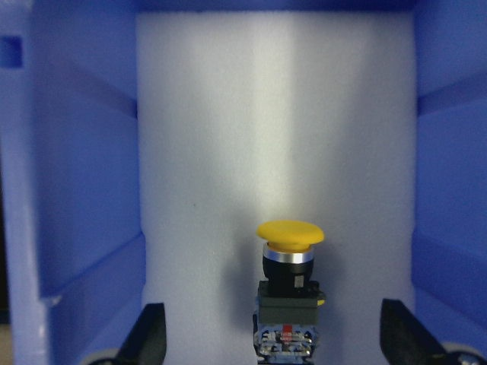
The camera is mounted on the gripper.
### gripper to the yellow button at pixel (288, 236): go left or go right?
right

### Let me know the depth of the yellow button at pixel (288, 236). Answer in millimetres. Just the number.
201

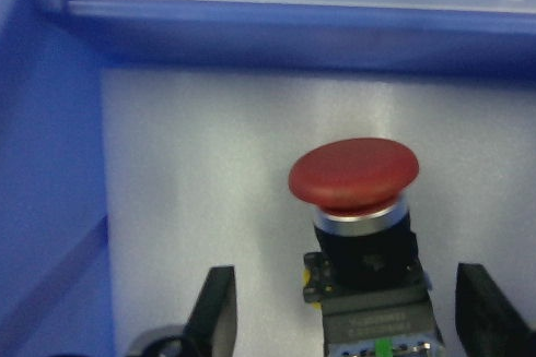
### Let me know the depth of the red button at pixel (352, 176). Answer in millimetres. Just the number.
145

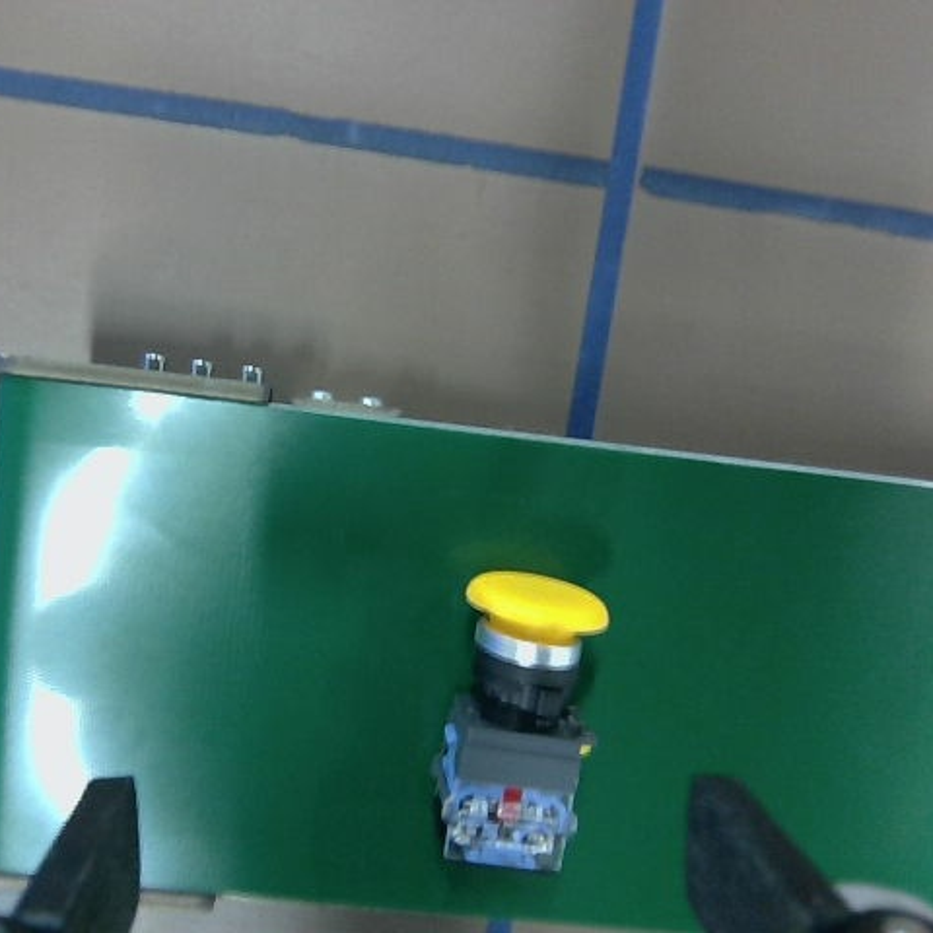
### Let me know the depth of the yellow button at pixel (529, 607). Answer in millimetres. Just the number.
257

